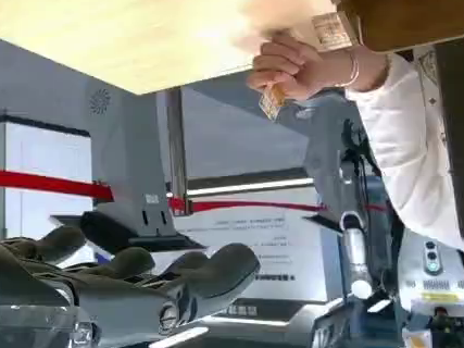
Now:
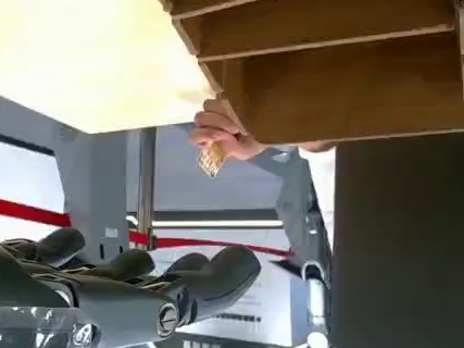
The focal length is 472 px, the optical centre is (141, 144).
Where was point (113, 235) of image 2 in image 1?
[154, 201]
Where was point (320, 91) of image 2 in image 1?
out of view
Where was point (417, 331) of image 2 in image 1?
out of view
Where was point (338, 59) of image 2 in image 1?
out of view
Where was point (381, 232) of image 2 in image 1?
out of view
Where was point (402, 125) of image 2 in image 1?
out of view
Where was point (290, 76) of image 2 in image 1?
out of view
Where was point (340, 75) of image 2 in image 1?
out of view
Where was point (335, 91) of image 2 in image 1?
out of view
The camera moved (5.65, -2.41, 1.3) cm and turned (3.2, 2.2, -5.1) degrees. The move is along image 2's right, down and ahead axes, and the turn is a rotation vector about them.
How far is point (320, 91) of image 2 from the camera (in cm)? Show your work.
Match in image 1: out of view, so can't triangulate
Estimated depth ≈ 23.1 cm
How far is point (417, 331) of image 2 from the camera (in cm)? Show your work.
Match in image 1: out of view, so can't triangulate
Estimated depth ≈ 23.3 cm
